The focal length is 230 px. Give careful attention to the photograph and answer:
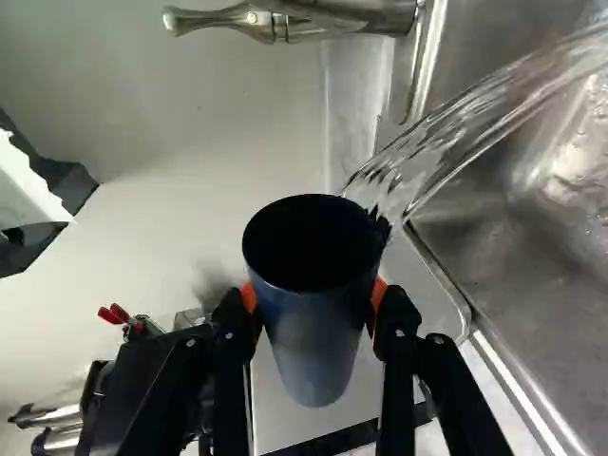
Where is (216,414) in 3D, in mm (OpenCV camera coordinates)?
(-38, 69, 88)

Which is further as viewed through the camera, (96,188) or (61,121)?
(96,188)

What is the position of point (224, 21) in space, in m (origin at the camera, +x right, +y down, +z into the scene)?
(-0.090, -0.220, 0.227)

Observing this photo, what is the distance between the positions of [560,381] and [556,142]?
308 millimetres

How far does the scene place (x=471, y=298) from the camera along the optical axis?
0.914ft

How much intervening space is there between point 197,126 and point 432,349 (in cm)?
45.0

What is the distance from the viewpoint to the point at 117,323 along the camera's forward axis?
507 millimetres

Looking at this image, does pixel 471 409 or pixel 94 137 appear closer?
pixel 471 409

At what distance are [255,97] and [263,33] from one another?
0.481 ft

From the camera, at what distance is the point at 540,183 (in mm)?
341

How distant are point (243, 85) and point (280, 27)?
0.500 ft

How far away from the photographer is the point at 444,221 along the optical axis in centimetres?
35.4

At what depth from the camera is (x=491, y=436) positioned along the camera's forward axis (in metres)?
0.078

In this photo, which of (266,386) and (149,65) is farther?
(266,386)

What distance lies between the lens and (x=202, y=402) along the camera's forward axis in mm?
542

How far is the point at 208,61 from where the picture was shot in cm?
33.2

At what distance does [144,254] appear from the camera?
0.547 metres

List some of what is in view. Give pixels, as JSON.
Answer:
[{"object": "dark blue tumbler", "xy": [315, 347]}]
